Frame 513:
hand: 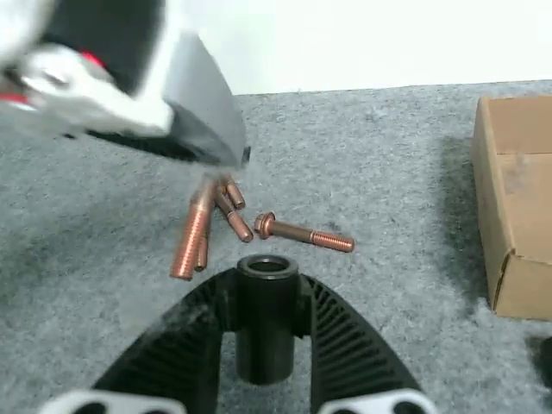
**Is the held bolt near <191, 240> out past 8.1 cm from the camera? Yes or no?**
yes

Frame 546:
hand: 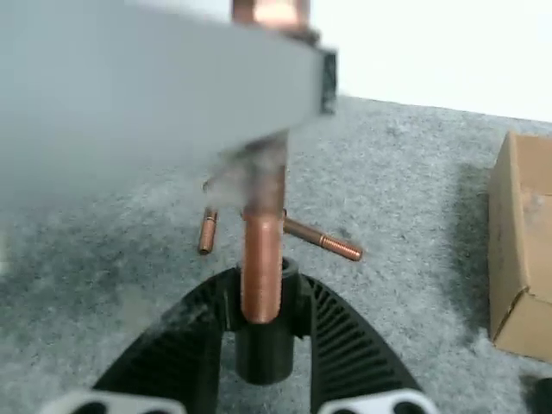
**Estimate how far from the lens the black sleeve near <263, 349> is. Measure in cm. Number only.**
11.4

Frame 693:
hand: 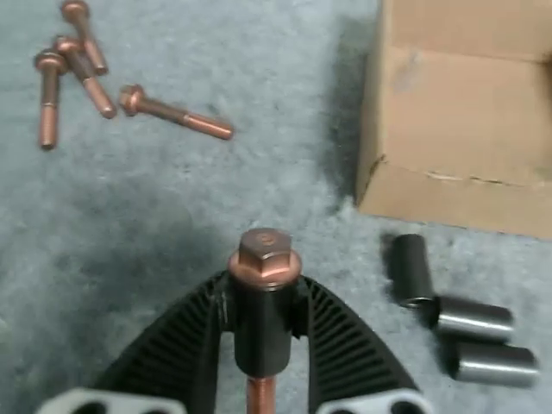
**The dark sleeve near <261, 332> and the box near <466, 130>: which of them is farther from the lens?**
box

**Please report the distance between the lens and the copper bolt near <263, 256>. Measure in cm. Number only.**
10.6

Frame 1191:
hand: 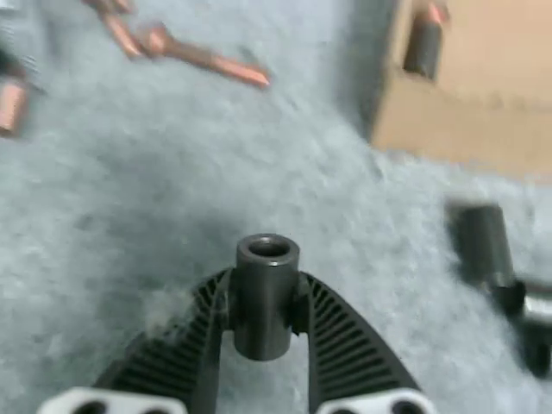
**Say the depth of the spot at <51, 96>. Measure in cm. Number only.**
21.5

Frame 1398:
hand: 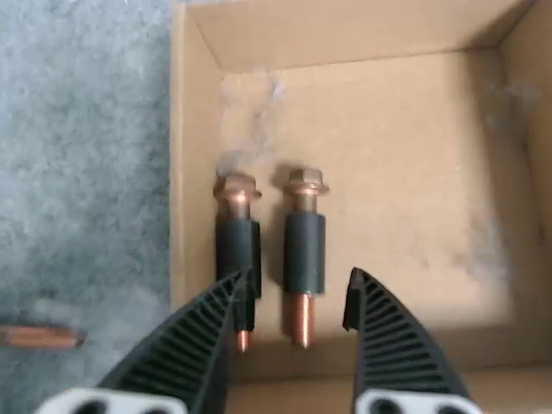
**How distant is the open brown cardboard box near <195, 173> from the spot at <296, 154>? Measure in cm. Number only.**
5.5

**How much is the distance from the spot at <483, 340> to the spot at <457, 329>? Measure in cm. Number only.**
1.1

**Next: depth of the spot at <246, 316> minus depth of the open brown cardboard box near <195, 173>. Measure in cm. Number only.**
-5.1

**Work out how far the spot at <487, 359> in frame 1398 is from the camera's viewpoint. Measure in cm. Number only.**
16.8

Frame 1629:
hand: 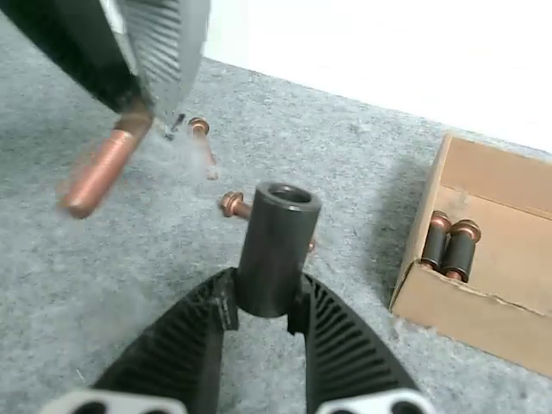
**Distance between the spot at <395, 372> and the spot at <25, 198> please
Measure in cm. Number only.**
28.2

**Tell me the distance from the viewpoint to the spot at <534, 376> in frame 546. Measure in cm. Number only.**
20.0

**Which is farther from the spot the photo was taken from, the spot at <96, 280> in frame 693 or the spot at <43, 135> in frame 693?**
spot at <43, 135> in frame 693

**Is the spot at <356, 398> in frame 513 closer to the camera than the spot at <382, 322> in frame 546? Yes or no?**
yes

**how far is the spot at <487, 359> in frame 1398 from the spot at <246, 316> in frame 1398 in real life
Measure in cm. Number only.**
11.7

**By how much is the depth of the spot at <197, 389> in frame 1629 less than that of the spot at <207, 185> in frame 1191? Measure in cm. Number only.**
11.0

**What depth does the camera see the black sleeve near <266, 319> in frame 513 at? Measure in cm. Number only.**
11.2

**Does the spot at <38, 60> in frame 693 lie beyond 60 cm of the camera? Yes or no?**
no

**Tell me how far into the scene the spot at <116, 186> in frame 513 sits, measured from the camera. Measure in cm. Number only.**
39.8

